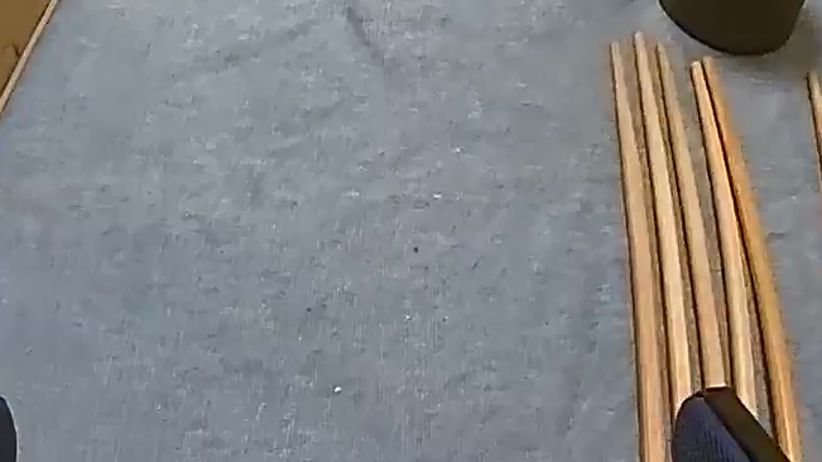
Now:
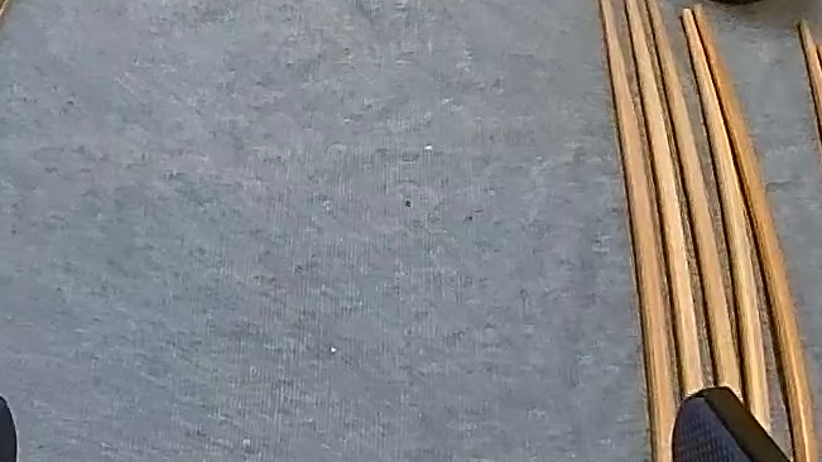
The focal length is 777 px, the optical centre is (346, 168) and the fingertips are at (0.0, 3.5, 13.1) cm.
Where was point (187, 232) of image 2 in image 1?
[202, 272]
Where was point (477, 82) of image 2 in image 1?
[488, 131]
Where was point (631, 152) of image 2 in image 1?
[634, 202]
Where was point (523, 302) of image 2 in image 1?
[525, 347]
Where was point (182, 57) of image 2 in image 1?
[203, 101]
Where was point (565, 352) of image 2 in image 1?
[563, 397]
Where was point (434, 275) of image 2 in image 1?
[439, 320]
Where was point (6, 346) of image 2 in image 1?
[21, 376]
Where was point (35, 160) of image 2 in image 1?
[58, 198]
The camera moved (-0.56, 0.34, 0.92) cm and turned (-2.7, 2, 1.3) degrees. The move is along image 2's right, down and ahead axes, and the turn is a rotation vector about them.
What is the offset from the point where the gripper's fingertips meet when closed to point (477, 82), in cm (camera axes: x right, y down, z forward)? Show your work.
In image 1: (488, 131)
Lens distortion: small
With the camera's turn undone = (488, 131) rotated by (2.7, -2, -1.3) degrees = (459, 92)
Parallax in x = 459 - 477 = -18 px
Pixels from centre = 459 - 346 = 113 px
Depth = (focal length · move right - pixels from centre · move ahead) / parallax = (777 · (-0.56) - 113 · 0.92) / (-18) = (-435.12 - 103.96) / (-18) = -539.08 / (-18) = 29.9 cm
Right of the camera = (x - centre x) · depth / focal length = (477 - 346) · 29.9 / 777 = 5.0 cm
Down from the camera = (y - centre y) · depth / focal length = (82 - 168) · 29.9 / 777 = -3.3 cm
Offset = (right, down, depth) - fingertips = (5.0, -3.3, 29.9) - (0.0, 3.5, 13.1) = (5.0, -6.8, 16.8) cm
Is that point where the fingertips would close? no
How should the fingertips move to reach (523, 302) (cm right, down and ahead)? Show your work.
In image 1: (525, 347)
Lens distortion: small
With the camera's turn undone = (525, 347) rotated by (2.7, -2, -1.3) degrees = (499, 304)
Parallax in x = 499 - 523 = -24 px
Pixels from centre = 499 - 346 = 153 px
Depth = (focal length · move right - pixels from centre · move ahead) / parallax = (777 · (-0.56) - 153 · 0.92) / (-24) = (-435.12 - 140.76) / (-24) = -575.88 / (-24) = 24.0 cm
Right of the camera ≈ 5.6 cm
Down from the camera ≈ 4.3 cm
Offset = (right, down, depth) - fingertips = (5.6, 4.3, 24.0) - (0.0, 3.5, 13.1) = (5.6, 0.8, 10.9) cm
Is that point where the fingertips would close? no
